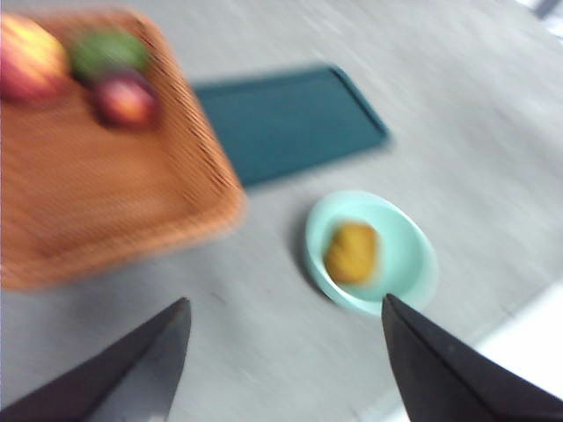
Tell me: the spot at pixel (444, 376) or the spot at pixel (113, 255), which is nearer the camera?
spot at pixel (444, 376)
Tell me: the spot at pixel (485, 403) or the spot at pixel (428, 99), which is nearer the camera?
spot at pixel (485, 403)
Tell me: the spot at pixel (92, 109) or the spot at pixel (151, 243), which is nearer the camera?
spot at pixel (151, 243)
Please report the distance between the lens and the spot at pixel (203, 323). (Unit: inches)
13.5
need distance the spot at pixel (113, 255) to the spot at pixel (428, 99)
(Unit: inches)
20.2
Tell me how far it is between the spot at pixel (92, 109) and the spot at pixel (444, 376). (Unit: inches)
16.8
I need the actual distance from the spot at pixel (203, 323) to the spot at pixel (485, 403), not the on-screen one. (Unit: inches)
11.8
